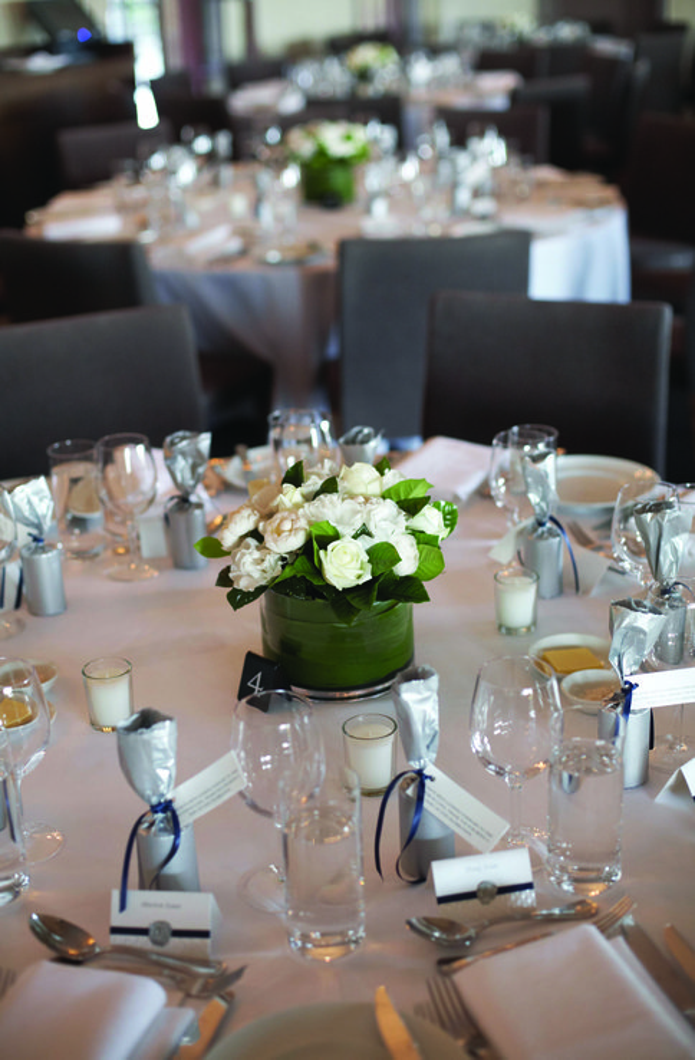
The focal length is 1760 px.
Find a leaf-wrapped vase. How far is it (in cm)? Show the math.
Location: (336, 645)
Edge pixels: (262, 634), (412, 655)
Span in pixels = sqrt((412 - 262)**2 + (655 - 634)**2) = 151 px
True span ~ 14.8 cm
Distance from the camera = focal length * true span / span in pixels = 1760 * 14.8 / 151 = 172.5 cm
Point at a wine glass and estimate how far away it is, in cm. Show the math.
Location: (274, 773)
Edge pixels: (266, 911), (280, 690)
Span in pixels = sqrt((280 - 266)**2 + (911 - 690)**2) = 221 px
True span ~ 18.2 cm
Distance from the camera = focal length * true span / span in pixels = 1760 * 18.2 / 221 = 144.9 cm
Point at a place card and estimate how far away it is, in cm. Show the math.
Location: (167, 922)
Edge pixels: (111, 917), (217, 925)
Span in pixels = sqrt((217 - 111)**2 + (925 - 917)**2) = 106 px
True span ~ 8.5 cm
Distance from the camera = focal length * true span / span in pixels = 1760 * 8.5 / 106 = 141.1 cm
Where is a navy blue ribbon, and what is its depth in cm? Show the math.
Location: (414, 822)
Edge pixels: (382, 878), (412, 770)
Span in pixels = sqrt((412 - 382)**2 + (878 - 770)**2) = 112 px
True span ~ 9.1 cm
Distance from the camera = focal length * true span / span in pixels = 1760 * 9.1 / 112 = 143.0 cm
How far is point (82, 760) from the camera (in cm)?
166.2
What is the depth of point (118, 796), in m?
1.602
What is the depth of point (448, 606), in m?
1.948
